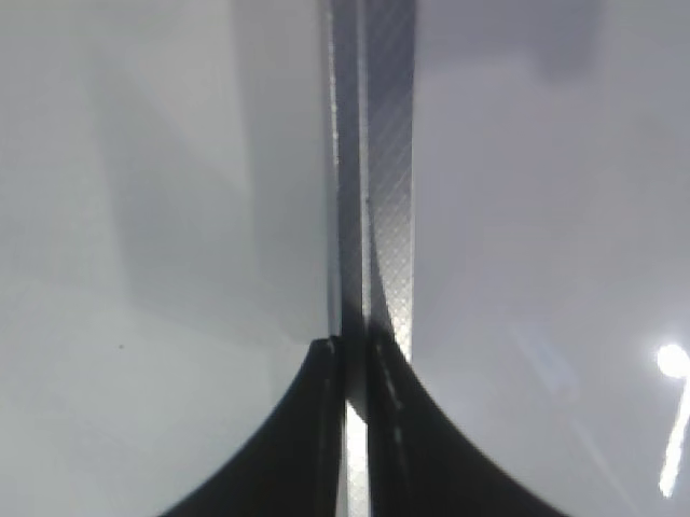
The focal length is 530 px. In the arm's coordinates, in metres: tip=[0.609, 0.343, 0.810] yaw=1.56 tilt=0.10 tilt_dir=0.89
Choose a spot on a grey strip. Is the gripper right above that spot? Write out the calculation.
Grey strip: at (377, 162)
Going straight down, the gripper lands at: (352, 341)
Error right in the picture: about 0.005 m
Error up in the picture: about 0.046 m
Picture right, in the arm's axes = (cos(yaw), sin(yaw)) = (cos(1.56), sin(1.56)) = (0.011, 1.000)
Picture up, in the arm's axes = (-sin(yaw), cos(yaw)) = (-1.000, 0.011)
Move = error right * picture right + error up * picture up = 0.005 * (0.011, 1.000) + 0.046 * (-1.000, 0.011) = (-0.046, 0.006) m
Target = tip + move = (0.609, 0.343) + (-0.046, 0.006) = (0.563, 0.349) m
Distance to move = sqrt((-0.046)^2 + 0.006^2) = 0.046 m
Lined up (within 0.02 m)? 0.046 >= 0.02, so no
